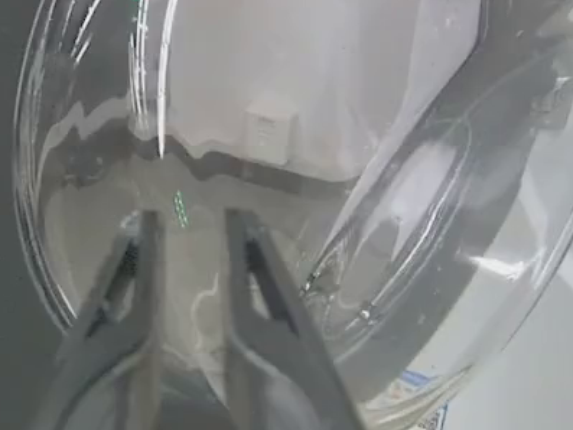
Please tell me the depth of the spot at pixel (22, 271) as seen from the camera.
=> Approximately 260 mm.
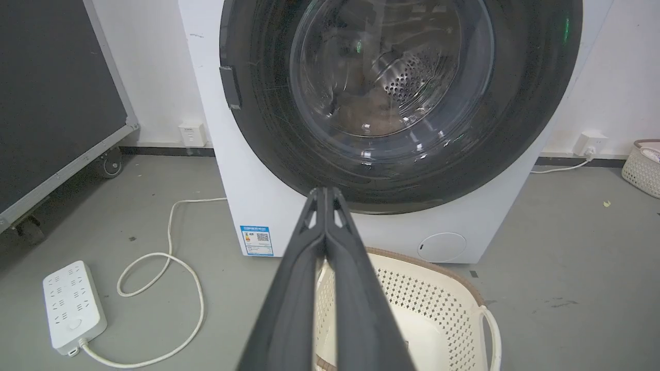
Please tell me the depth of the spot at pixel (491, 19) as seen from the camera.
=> Approximately 327 mm.
